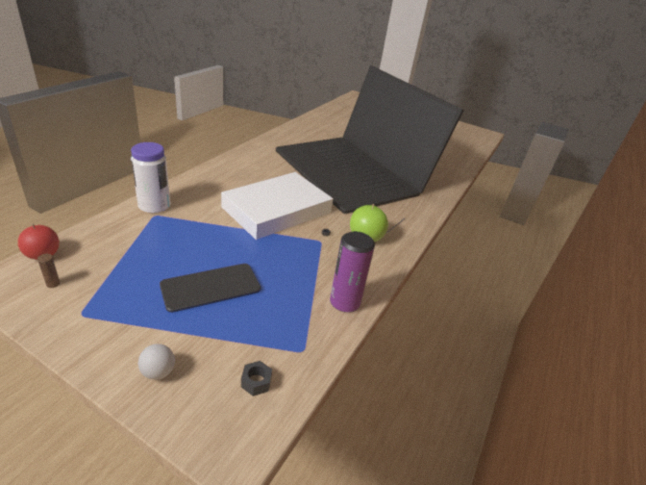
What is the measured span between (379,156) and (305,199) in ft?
1.122

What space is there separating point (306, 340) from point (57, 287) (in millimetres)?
411

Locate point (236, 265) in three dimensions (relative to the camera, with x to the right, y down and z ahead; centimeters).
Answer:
(-15.4, 4.0, 77.6)

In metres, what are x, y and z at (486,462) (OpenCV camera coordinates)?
(0.440, 0.591, 1.195)

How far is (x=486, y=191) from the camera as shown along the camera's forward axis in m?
2.750

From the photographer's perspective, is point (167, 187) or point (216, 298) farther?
point (167, 187)

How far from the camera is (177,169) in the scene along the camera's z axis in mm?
2502

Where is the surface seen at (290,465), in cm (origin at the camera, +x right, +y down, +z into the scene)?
(-9.2, 63.2, 124.0)

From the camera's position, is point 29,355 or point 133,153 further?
point 133,153

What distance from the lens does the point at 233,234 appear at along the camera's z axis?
862mm

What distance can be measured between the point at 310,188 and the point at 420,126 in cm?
32.3

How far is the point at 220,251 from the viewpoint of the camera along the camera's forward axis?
2.670ft

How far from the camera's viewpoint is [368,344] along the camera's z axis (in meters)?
1.638

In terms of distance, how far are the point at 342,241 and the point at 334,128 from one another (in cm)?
78.5

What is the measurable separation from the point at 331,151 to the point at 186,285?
0.626 m

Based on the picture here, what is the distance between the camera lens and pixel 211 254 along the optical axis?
0.804m

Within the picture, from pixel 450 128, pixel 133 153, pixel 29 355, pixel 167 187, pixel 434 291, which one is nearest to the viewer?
pixel 29 355

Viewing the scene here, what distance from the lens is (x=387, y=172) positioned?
113.7 cm

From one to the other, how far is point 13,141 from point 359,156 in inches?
61.15

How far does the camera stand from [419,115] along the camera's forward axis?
3.516 feet

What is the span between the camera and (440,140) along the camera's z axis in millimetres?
1025

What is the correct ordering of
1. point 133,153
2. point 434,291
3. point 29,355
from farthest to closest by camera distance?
point 434,291
point 133,153
point 29,355

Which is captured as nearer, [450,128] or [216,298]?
[216,298]
